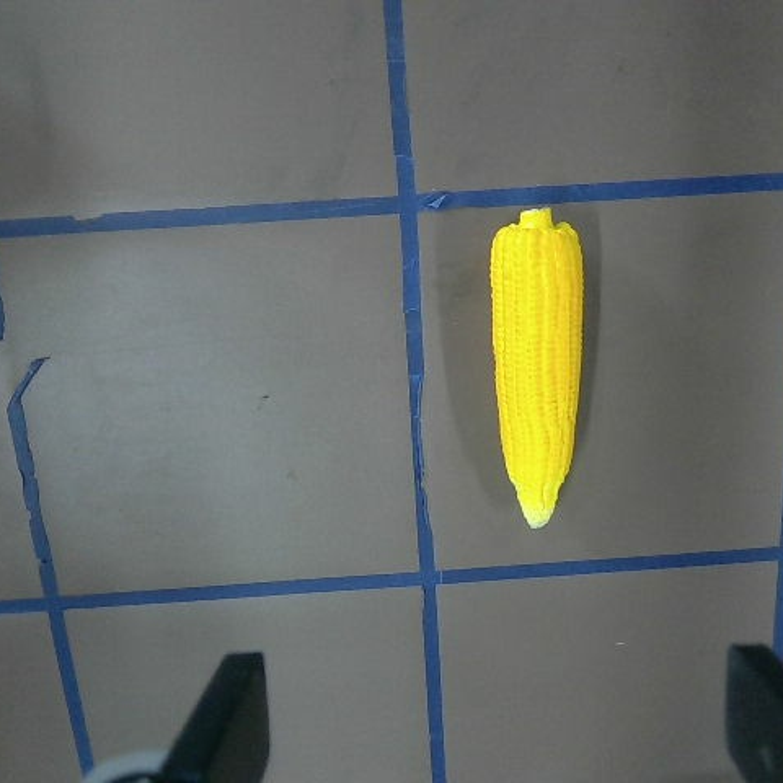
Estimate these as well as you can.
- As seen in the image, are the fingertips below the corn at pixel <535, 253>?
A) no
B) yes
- B
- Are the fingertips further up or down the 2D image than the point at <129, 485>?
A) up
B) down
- B
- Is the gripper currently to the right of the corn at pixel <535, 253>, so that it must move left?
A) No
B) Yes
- A
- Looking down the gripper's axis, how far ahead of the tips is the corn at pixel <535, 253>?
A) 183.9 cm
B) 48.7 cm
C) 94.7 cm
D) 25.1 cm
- D
